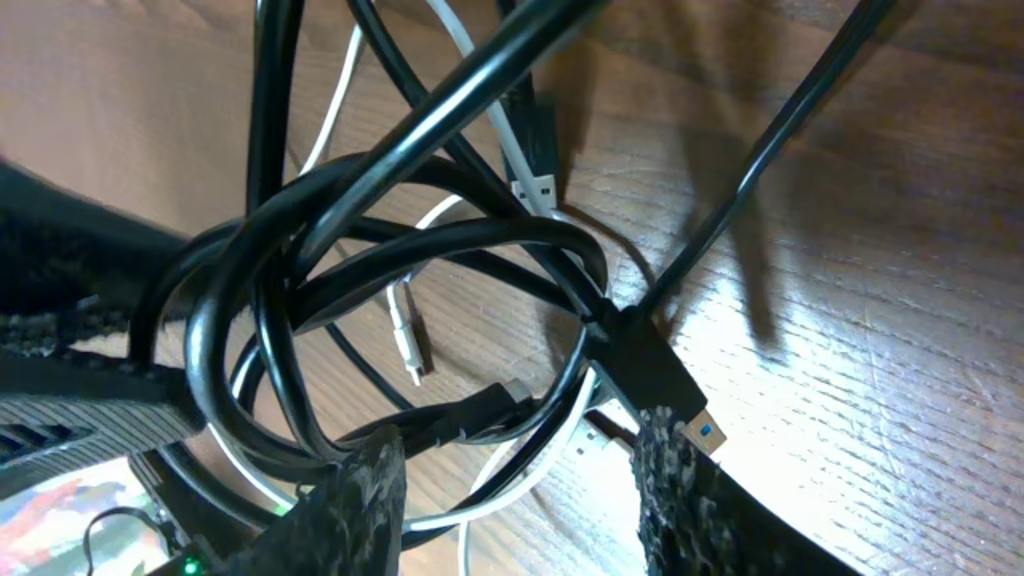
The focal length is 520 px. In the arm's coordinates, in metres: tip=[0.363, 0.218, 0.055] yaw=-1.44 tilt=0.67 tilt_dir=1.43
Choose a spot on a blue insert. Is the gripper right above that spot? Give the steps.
Blue insert: at (709, 429)
Going straight down, the gripper lands at: (604, 400)
Offset right in the picture ≈ 0.019 m
Offset up in the picture ≈ -0.012 m
Picture right, in the arm's axes = (cos(yaw), sin(yaw)) = (cos(-1.44), sin(-1.44)) = (0.130, -0.991)
Picture up, in the arm's axes = (-sin(yaw), cos(yaw)) = (0.991, 0.130)
Move = offset right × picture right + offset up × picture up = 0.019 × (0.130, -0.991) + (-0.012) × (0.991, 0.130) = (-0.009, -0.020) m
Target = tip + move = (0.363, 0.218) + (-0.009, -0.020) = (0.354, 0.198) m
Distance to move = √((-0.009)² + (-0.020)²) = 0.022 m
Lined up (within 0.02 m)? 0.022 ≥ 0.02, so no
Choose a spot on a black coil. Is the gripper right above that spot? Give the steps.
Black coil: at (320, 240)
Going straight down, the gripper lands at: (604, 400)
Offset right in the picture ≈ -0.023 m
Offset up in the picture ≈ 0.043 m
Picture right, in the arm's axes = (cos(yaw), sin(yaw)) = (cos(-1.44), sin(-1.44)) = (0.130, -0.991)
Picture up, in the arm's axes = (-sin(yaw), cos(yaw)) = (0.991, 0.130)
Move = offset right × picture right + offset up × picture up = -0.023 × (0.130, -0.991) + 0.043 × (0.991, 0.130) = (0.040, 0.028) m
Target = tip + move = (0.363, 0.218) + (0.040, 0.028) = (0.403, 0.246) m
Distance to move = √(0.040² + 0.028²) = 0.049 m
Lined up (within 0.02 m)? 0.049 ≥ 0.02, so no
